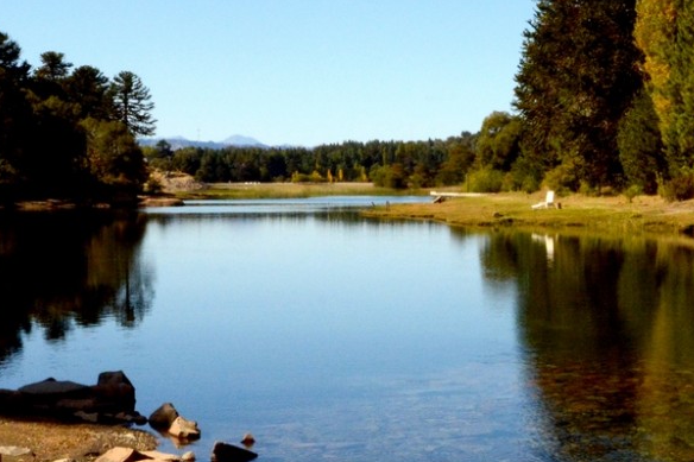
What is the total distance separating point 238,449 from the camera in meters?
22.2

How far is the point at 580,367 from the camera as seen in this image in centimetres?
3098

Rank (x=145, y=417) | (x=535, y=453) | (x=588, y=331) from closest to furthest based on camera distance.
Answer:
(x=535, y=453) < (x=145, y=417) < (x=588, y=331)

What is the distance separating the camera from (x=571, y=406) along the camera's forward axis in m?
25.9

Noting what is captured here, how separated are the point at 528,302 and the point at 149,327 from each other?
1451cm

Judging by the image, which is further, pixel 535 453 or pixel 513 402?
pixel 513 402

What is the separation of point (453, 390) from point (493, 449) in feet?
22.2

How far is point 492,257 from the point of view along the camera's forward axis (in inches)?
2843

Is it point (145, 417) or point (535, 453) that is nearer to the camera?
point (535, 453)

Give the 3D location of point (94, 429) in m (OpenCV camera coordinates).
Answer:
(-4.83, 3.84, 24.16)

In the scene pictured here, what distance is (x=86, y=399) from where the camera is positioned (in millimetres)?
26469

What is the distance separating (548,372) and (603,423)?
264 inches

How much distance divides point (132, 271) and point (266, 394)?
3804cm

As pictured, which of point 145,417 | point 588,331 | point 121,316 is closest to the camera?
point 145,417

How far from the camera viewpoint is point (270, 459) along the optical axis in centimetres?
2223

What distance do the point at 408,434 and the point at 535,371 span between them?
768cm

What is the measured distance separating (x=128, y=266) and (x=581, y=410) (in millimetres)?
47148

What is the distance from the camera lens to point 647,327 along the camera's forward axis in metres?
37.7

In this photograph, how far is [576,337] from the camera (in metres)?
36.5

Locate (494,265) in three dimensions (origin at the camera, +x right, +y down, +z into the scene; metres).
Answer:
(8.03, 1.87, 65.93)

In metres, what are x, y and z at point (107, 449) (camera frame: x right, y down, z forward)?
(-4.22, 3.89, 22.19)

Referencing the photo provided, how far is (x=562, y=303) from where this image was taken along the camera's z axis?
4594 cm

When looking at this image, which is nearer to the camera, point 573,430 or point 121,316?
point 573,430
